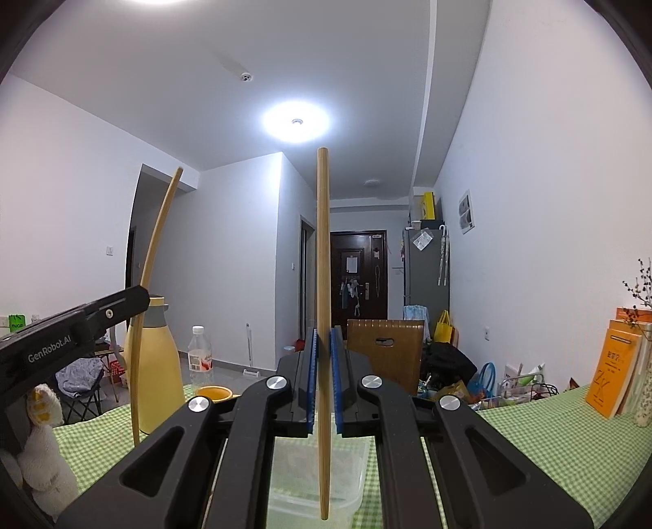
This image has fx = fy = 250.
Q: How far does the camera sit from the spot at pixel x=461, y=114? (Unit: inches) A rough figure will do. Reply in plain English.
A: From where the picture was taken, the spot at pixel x=461, y=114 is about 67 inches away.
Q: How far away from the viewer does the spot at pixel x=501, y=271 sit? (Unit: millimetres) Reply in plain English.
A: From where the picture was taken, the spot at pixel x=501, y=271 is about 1356 millimetres away.
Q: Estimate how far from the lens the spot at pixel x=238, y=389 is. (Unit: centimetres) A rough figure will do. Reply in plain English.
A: In camera coordinates, the spot at pixel x=238, y=389 has a depth of 225 centimetres.
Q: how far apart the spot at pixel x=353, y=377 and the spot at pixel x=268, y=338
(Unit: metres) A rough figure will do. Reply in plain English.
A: Measured in 3D, the distance from the spot at pixel x=353, y=377 to the spot at pixel x=268, y=338 is 2.82 metres.
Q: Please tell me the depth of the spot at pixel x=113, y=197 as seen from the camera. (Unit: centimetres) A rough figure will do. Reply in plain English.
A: From the viewpoint of this photo, the spot at pixel x=113, y=197 is 187 centimetres away.
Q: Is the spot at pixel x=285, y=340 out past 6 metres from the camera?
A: no
